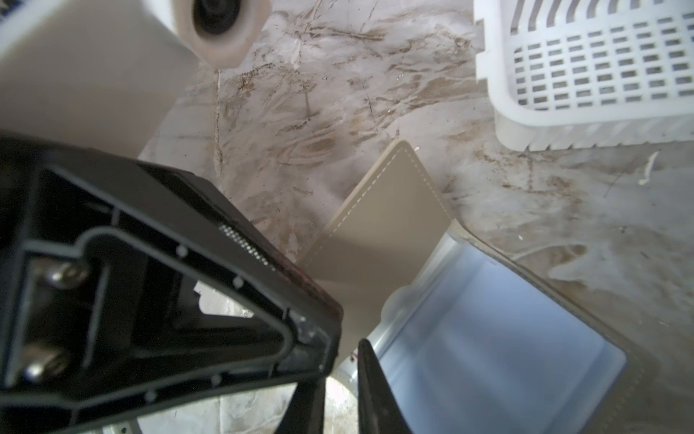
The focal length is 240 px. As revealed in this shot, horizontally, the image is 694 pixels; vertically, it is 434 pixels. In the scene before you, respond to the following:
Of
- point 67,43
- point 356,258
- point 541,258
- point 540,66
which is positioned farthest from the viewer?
point 540,66

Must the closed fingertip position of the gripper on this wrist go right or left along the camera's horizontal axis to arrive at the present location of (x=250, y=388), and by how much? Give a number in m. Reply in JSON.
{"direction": "left", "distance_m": 0.026}

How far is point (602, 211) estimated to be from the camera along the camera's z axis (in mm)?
120

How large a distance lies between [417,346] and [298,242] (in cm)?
9.6

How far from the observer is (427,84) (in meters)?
0.171

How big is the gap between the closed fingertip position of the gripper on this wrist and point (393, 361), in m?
0.052

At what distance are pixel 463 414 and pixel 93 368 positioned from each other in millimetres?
143

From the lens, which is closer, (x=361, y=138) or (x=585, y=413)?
(x=585, y=413)

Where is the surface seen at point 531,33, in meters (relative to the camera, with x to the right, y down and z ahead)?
(0.120, -0.107, 0.153)

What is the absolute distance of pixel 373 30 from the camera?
20.3 cm

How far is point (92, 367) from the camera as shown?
61 mm

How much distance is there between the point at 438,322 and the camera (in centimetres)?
13.0

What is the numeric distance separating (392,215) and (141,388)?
93 mm

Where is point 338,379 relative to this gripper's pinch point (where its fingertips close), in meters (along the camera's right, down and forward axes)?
(-0.003, 0.036, 0.043)

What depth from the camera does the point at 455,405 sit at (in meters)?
0.118

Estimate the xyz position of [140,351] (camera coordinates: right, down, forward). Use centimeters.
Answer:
(-5.7, 3.6, 6.9)

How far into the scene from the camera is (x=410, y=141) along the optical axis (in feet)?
0.538

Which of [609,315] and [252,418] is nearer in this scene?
[609,315]

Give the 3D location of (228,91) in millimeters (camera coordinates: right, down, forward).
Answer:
(-115, -118, 247)

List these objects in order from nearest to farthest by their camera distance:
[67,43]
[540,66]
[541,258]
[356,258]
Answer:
1. [67,43]
2. [356,258]
3. [541,258]
4. [540,66]

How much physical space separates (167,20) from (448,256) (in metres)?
0.146

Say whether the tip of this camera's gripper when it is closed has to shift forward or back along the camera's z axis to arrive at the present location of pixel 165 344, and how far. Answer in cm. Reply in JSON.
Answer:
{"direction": "back", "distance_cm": 2.1}

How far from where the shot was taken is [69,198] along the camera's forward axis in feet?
0.176

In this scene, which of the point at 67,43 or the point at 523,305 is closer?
the point at 67,43

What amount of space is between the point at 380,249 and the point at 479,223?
2.70 inches

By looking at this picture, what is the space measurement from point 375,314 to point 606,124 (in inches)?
5.17

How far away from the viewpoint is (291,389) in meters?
0.147
